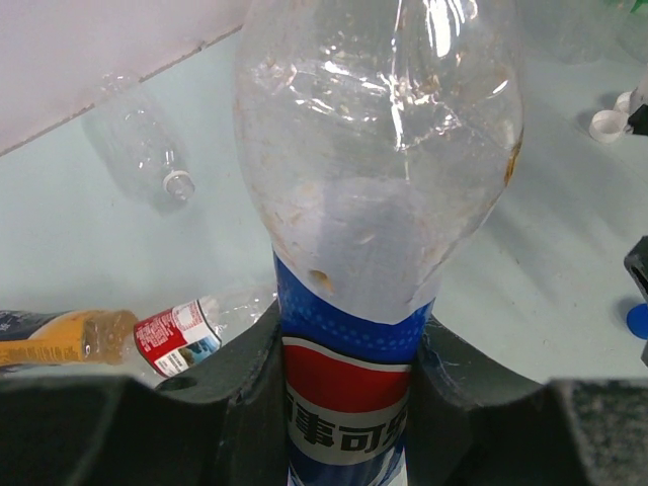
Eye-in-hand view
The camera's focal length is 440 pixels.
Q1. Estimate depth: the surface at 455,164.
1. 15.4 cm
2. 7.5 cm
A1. 2

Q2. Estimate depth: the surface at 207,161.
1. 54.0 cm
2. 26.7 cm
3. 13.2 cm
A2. 1

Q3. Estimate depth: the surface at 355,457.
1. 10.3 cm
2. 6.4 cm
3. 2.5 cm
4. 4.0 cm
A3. 1

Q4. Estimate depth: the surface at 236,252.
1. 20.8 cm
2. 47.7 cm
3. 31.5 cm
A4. 2

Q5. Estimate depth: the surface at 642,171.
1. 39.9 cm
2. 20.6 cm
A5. 1

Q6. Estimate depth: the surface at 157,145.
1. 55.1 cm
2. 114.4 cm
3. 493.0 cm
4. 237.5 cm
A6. 1

